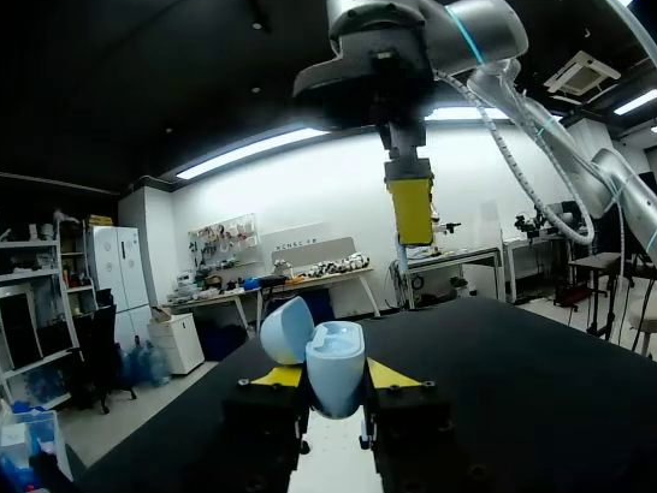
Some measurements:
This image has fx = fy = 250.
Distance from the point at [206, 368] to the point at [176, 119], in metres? 3.383 metres
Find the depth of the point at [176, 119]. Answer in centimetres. 291.0 centimetres
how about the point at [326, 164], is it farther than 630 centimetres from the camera No
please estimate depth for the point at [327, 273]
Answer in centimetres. 272.5 centimetres
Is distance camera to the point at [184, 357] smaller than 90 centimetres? No
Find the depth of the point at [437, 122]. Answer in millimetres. 2998 millimetres
